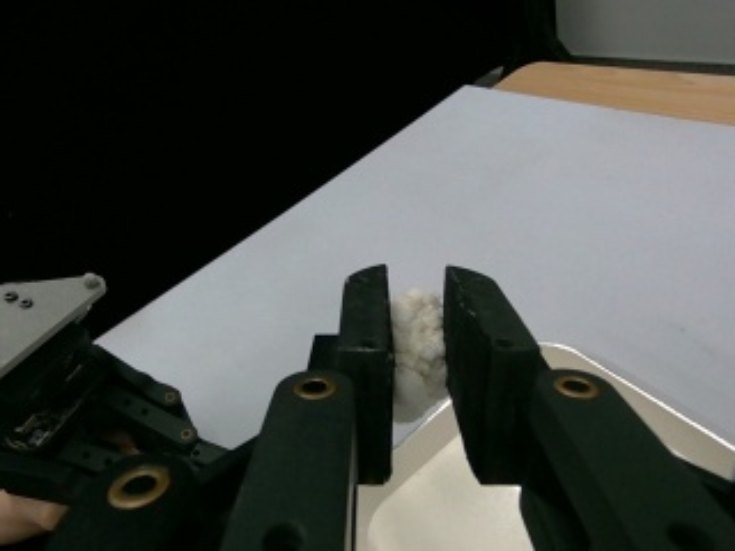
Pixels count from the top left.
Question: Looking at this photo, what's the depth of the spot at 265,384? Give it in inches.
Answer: ~13.9 inches.

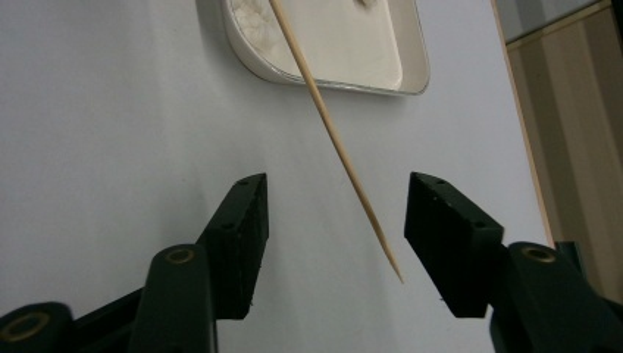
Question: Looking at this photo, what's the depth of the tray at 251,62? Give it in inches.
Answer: ~5.4 inches.

